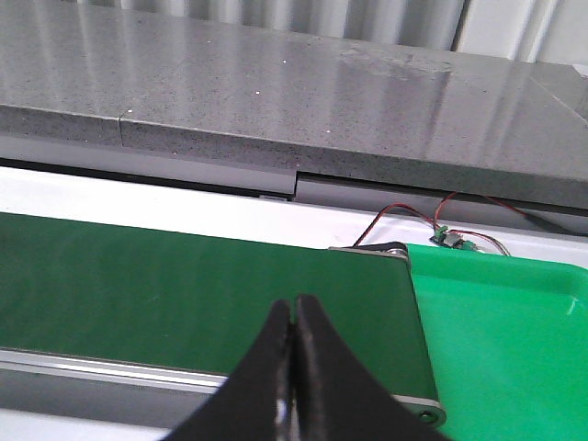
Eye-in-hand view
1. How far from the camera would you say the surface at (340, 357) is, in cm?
8.2 cm
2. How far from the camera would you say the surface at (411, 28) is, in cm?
103.9 cm
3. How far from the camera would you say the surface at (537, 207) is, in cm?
60.4 cm
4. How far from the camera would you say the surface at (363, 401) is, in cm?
6.8 cm
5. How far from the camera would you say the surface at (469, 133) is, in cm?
65.4 cm
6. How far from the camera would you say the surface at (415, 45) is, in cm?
106.2 cm
